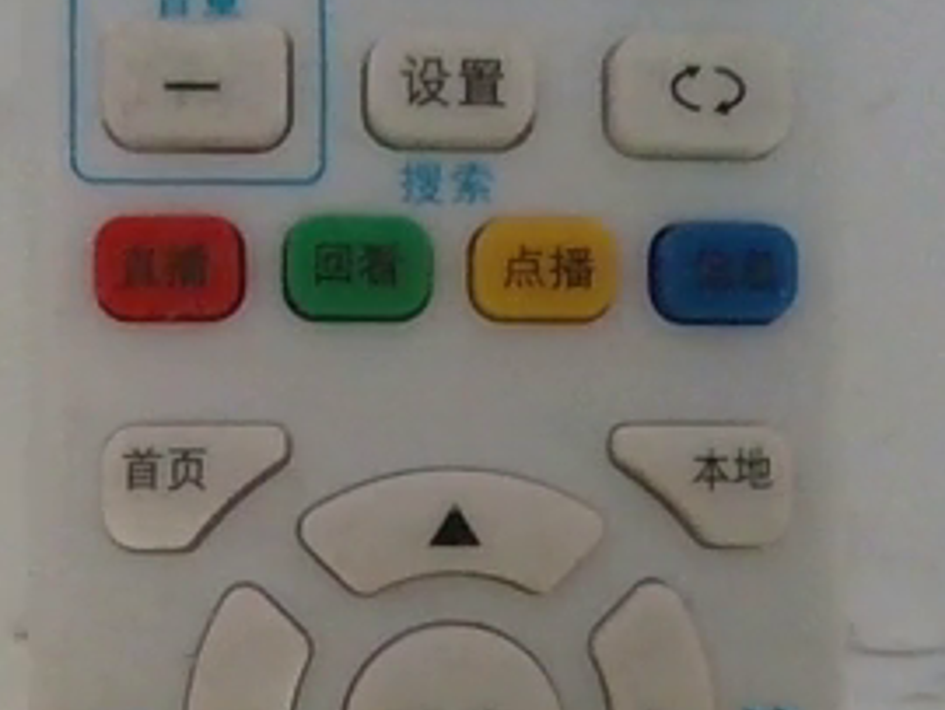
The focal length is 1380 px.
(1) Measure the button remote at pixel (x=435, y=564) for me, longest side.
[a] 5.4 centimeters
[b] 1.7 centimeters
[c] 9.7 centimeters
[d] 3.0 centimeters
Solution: b
